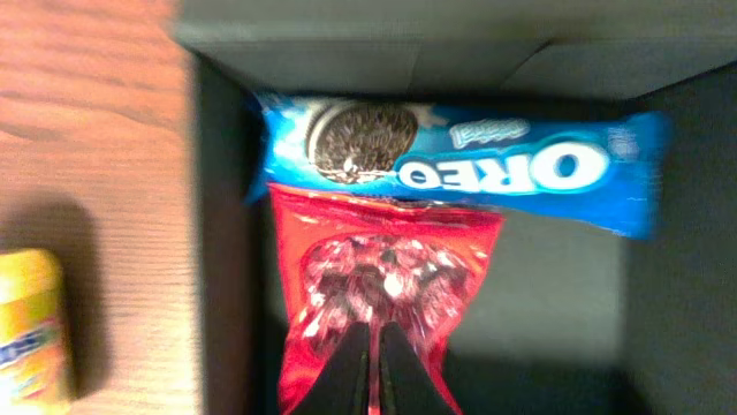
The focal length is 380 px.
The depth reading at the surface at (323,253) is 16.3 cm.
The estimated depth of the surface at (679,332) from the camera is 16.2 cm.
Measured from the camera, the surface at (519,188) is 15.9 cm away.
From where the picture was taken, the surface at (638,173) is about 16.2 cm away.
